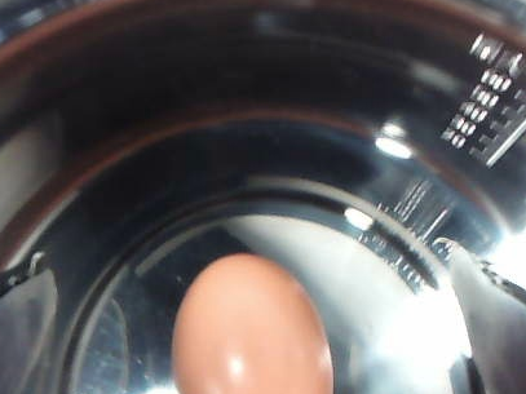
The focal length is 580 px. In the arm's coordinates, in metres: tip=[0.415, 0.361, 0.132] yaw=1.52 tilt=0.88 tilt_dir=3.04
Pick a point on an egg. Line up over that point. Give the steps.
Egg: at (251, 346)
Going straight down, the gripper lands at: (252, 294)
Gap right in the picture ≈ 0.001 m
Gap up in the picture ≈ -0.014 m
Picture right, in the arm's axes = (cos(yaw), sin(yaw)) = (cos(1.52), sin(1.52)) = (0.051, 0.999)
Picture up, in the arm's axes = (-sin(yaw), cos(yaw)) = (-0.999, 0.051)
Move = gap right × picture right + gap up × picture up = 0.001 × (0.051, 0.999) + (-0.014) × (-0.999, 0.051) = (0.014, 0.000) m
Goal = tip + move = (0.415, 0.361) + (0.014, 0.000) = (0.429, 0.361) m
Length of the move = √(0.014² + 0.000²) = 0.014 m
Lined up before the move (within 0.02 m)? 0.014 < 0.02, so yes
